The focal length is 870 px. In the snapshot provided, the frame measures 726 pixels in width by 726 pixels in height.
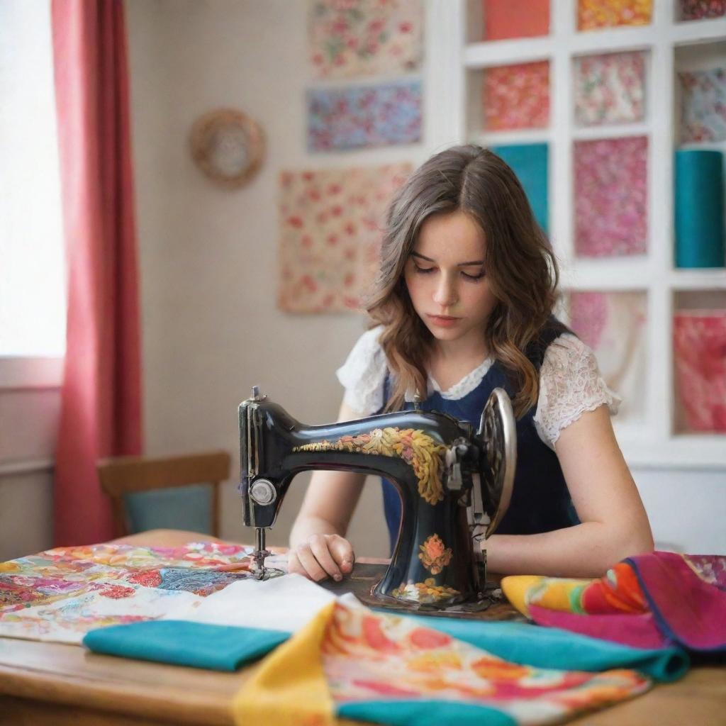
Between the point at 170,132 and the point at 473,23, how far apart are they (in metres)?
1.29

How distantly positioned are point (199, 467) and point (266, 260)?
1.07 meters

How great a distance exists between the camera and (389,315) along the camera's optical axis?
5.60ft

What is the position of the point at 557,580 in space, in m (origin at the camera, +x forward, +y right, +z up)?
(1.18, 0.26, -0.29)

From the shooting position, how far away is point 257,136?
3443 mm

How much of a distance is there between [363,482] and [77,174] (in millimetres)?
1579

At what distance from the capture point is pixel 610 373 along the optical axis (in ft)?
9.95

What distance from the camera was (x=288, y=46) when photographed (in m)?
3.43

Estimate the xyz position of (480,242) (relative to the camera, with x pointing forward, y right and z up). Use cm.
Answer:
(148, 20, 21)

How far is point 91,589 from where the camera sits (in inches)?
50.2

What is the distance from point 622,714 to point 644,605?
0.21 meters

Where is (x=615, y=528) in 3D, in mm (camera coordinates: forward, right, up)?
(1419, 413, -271)

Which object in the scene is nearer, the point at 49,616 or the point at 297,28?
the point at 49,616

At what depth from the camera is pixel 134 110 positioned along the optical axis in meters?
3.38

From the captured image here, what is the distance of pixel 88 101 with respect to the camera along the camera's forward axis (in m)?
2.80

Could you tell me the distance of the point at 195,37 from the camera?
353 centimetres

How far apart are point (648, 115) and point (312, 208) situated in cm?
128

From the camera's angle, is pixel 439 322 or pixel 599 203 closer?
pixel 439 322

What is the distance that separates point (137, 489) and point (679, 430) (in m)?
1.81

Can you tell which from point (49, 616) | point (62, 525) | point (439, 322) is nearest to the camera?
point (49, 616)

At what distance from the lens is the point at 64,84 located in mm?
2768

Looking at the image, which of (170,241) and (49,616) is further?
(170,241)

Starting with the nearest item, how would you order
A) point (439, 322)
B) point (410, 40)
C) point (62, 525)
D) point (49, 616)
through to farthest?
1. point (49, 616)
2. point (439, 322)
3. point (62, 525)
4. point (410, 40)
